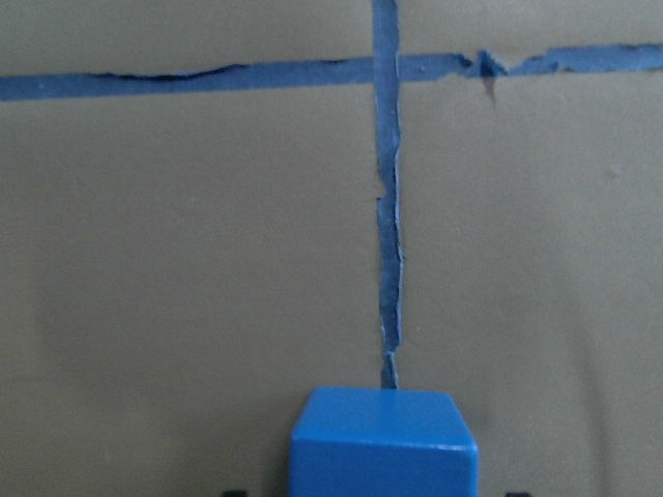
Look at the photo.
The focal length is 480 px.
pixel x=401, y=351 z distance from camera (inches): 6.9
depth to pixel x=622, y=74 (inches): 6.8
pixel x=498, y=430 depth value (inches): 6.8
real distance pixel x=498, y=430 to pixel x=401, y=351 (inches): 1.8
